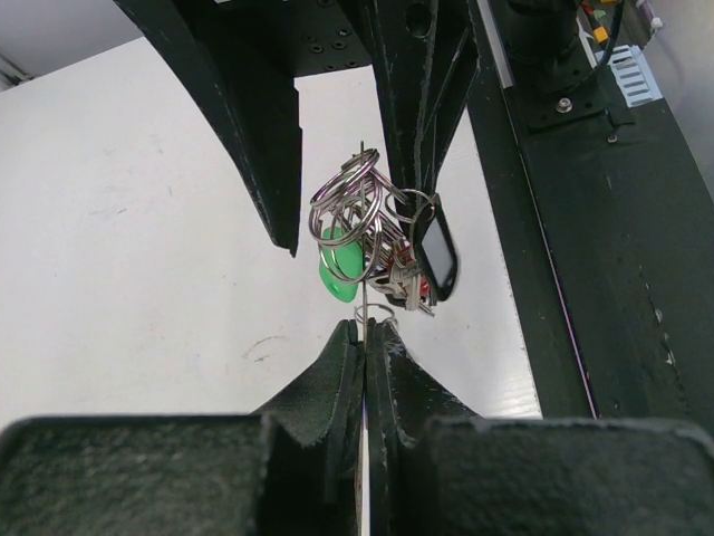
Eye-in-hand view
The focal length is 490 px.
need distance the black-headed key seen at [438, 251] to pixel [282, 334] Answer: Roughly 30.6 centimetres.
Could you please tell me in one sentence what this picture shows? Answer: A bunch of metal rings and keys, including one with a green head, is seen between black gripper parts above a white surface.
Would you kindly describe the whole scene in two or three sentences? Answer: Dark gripper fingers reach in from the bottom of the view, and another pair of black jaws comes down from the top. Between them is a cluster of silver rings with a green-headed item and a black item attached. Behind them is a scuffed white surface, with a black beam running along the right side.
For this image, determine the depth of the green key seen at [347, 267]. Answer: Roughly 17.2 centimetres.
What distance is there between pixel [572, 479] and the green key seen at [347, 267]? Answer: Roughly 14.3 centimetres.
In this photo, does the black-headed key seen at [438, 251] lie less than 40 centimetres from the point the shot was taken from? Answer: Yep.
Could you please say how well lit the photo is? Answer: Brightly and fairly evenly lit.
